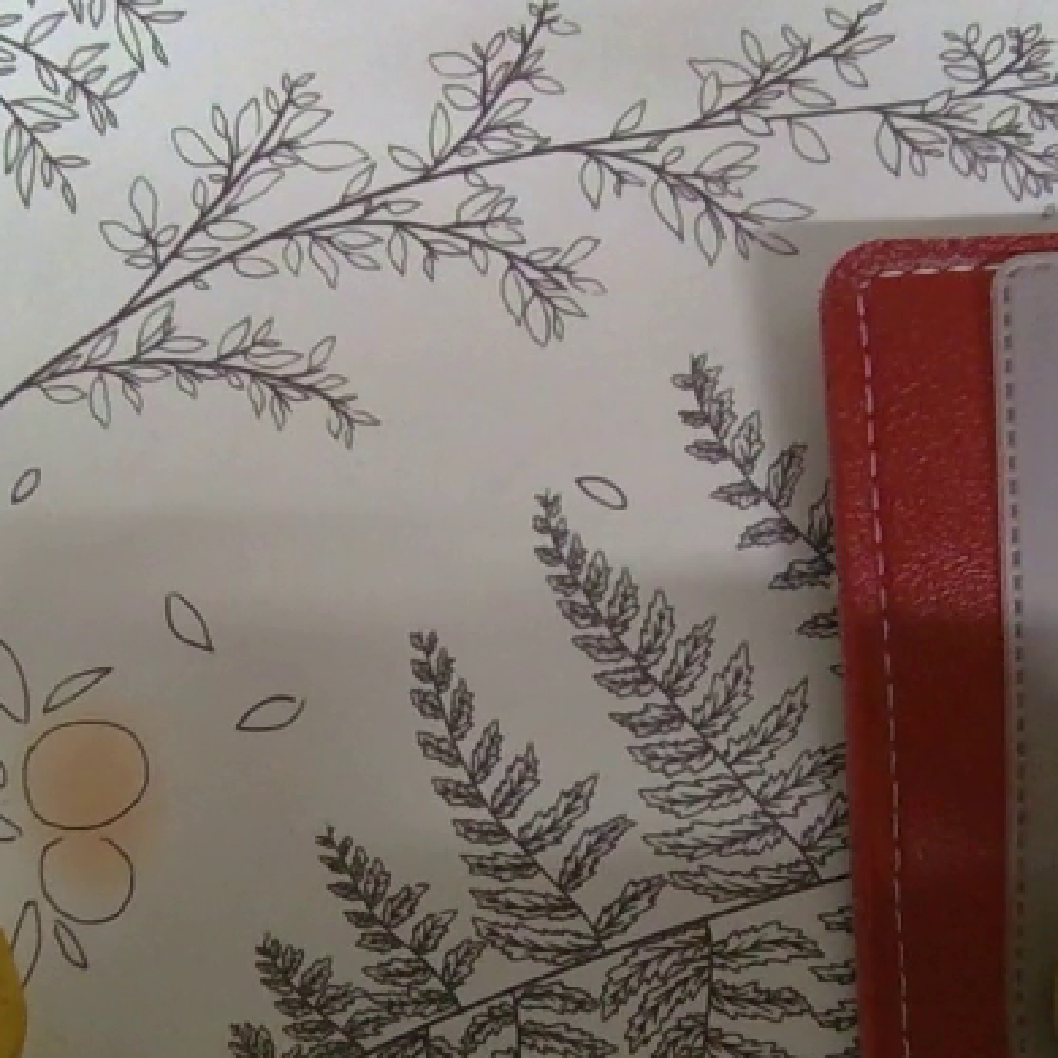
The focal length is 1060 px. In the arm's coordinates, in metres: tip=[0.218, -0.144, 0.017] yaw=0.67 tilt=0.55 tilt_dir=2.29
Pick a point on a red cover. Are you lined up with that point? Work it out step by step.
Red cover: pixel (910, 370)
Spot straight below the gripper: (541, 945)
Error right in the image ~ 0.033 m
Error up in the image ~ 0.052 m
Image right, in the arm's axes = (cos(yaw), sin(yaw)) = (cos(0.67), sin(0.67)) = (0.784, 0.621)
Image up, in the arm's axes = (-sin(yaw), cos(yaw)) = (-0.621, 0.784)
Move = error right * image right + error up * image up = 0.033 * (0.784, 0.621) + 0.052 * (-0.621, 0.784) = (-0.006, 0.061) m
New position = tip + move = (0.218, -0.144) + (-0.006, 0.061) = (0.212, -0.083) m
Distance to move = sqrt((-0.006)**2 + 0.061**2) = 0.061 m
Lined up (within 0.02 m)? 0.061 >= 0.02, so no
